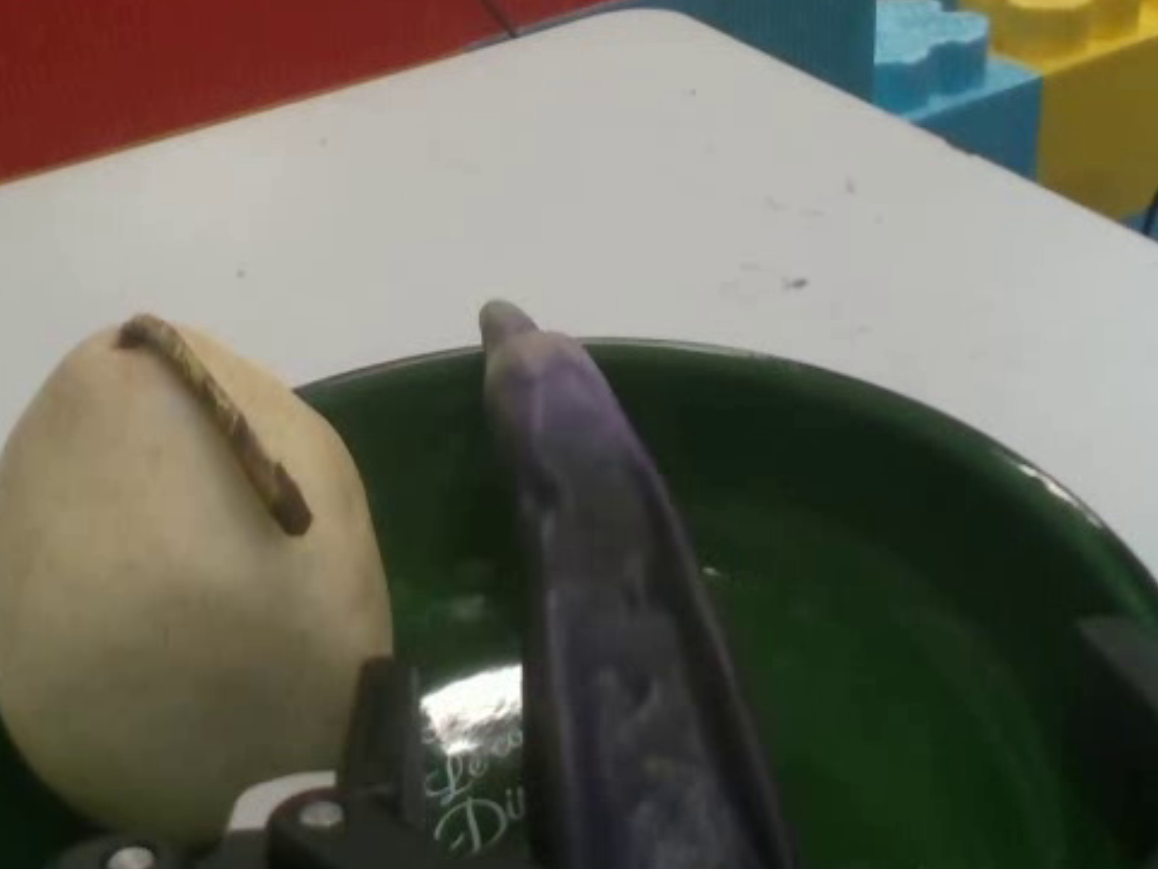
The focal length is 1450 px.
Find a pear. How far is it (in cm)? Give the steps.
Location: (184, 598)
Opposite edges: (71, 805), (278, 381)
Size in pixels = √((278 - 71)² + (805 - 381)²) = 472 px
Physical size ≈ 7.7 cm
Distance = focal length · physical size / size in pixels = 1450 · 7.7 / 472 = 23.7 cm
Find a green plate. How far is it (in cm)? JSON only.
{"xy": [906, 574], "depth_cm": 28.1}
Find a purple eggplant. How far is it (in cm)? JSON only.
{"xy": [653, 807], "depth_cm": 20.9}
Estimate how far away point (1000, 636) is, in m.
0.260
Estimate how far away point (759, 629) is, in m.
0.287
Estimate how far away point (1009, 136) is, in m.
1.082
